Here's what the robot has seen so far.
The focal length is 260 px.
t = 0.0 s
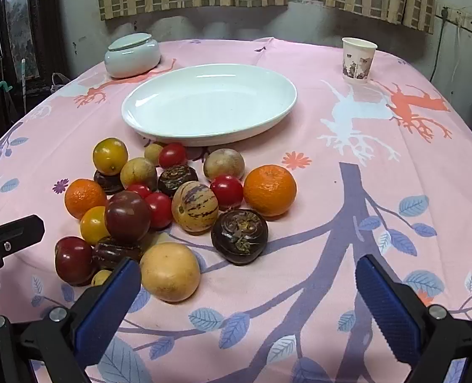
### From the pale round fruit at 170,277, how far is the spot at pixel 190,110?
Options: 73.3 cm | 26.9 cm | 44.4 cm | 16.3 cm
26.9 cm

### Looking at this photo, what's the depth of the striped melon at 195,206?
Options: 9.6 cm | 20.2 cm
20.2 cm

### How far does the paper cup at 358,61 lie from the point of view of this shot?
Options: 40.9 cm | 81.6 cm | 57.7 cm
40.9 cm

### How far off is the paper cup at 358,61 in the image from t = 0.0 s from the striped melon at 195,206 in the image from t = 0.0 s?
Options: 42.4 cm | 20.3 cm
42.4 cm

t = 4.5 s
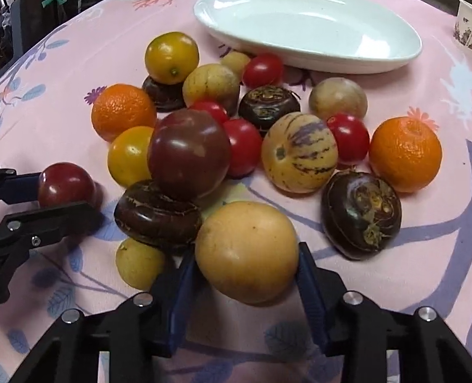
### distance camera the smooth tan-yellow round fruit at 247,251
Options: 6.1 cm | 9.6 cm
9.6 cm

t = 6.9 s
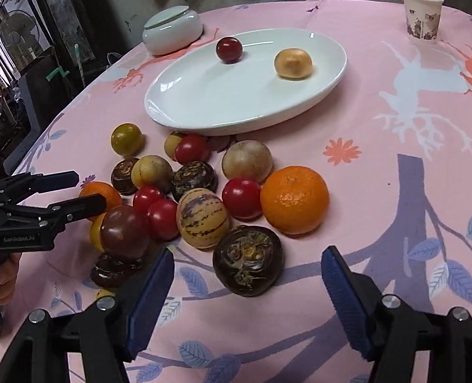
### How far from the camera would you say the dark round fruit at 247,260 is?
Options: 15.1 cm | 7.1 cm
15.1 cm

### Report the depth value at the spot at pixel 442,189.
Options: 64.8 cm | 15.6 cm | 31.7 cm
15.6 cm

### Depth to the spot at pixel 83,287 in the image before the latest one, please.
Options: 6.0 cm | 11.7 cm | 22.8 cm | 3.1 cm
11.7 cm

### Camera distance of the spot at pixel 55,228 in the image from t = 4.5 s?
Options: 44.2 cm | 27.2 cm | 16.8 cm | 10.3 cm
10.3 cm

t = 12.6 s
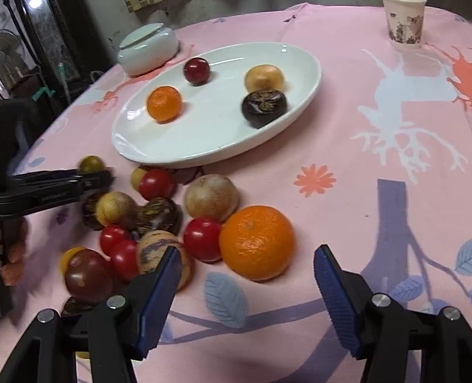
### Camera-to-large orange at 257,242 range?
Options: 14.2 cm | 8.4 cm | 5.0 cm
14.2 cm

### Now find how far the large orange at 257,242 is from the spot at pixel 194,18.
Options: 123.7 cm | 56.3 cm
123.7 cm

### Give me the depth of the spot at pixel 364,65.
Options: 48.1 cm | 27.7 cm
27.7 cm

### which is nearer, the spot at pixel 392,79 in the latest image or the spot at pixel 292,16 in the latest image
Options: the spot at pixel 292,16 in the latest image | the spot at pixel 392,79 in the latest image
the spot at pixel 392,79 in the latest image

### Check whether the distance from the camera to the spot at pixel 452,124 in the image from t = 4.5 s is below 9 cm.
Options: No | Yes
No

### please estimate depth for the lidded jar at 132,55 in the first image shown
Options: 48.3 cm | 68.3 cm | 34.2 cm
48.3 cm

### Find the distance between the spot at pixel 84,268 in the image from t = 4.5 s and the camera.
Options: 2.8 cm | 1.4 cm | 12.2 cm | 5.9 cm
12.2 cm

